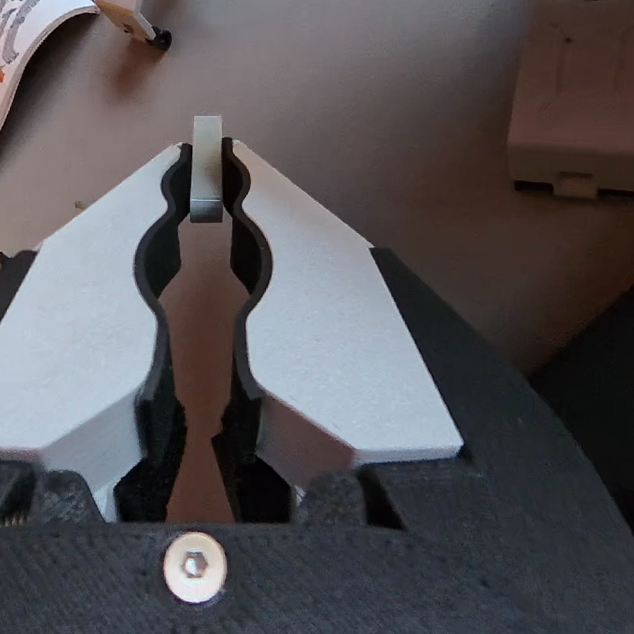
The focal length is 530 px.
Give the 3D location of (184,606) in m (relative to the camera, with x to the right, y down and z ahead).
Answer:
(-0.013, 0.025, 0.054)

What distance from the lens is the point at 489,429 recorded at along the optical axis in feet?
0.251

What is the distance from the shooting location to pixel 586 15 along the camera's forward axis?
10.9 cm

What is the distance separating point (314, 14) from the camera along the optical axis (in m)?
0.157

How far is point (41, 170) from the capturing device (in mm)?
205

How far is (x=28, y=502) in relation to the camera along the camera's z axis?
0.204 ft

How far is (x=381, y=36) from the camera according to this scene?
0.149 m

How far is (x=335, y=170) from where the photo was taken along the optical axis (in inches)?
6.04

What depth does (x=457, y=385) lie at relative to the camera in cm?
8.0

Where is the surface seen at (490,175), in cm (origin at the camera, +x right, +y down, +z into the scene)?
(4.1, -3.7, 13.8)

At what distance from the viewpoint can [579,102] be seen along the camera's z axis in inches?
4.34

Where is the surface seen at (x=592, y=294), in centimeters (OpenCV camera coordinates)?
(5.7, -0.8, 13.1)
